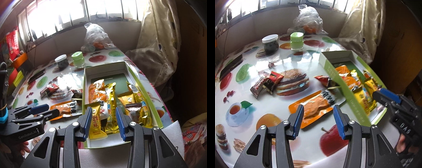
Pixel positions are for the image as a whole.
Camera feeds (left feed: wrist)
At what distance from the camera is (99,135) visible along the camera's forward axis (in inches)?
5.37

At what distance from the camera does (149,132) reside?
6.5 cm

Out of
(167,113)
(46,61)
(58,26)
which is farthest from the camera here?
(46,61)

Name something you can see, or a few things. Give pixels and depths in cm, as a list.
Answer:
- box (140,87): 18.7 cm

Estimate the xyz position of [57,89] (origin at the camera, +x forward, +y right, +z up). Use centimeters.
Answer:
(27.1, -17.7, -0.5)

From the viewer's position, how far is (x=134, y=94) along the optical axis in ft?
0.58

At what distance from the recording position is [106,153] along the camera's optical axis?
115mm

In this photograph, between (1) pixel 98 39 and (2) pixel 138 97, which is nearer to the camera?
(2) pixel 138 97

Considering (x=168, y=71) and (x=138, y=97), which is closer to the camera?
(x=138, y=97)

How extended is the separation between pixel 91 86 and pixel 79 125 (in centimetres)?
17.3

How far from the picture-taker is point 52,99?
239 mm

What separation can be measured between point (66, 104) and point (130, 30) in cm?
70.0

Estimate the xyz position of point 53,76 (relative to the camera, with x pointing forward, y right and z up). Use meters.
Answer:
(0.345, -0.254, 0.057)

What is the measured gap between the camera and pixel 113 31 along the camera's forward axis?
516mm

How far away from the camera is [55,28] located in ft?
1.40

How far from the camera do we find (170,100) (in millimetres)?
589

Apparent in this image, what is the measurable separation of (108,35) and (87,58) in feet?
1.01

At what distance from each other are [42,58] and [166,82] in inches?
42.98
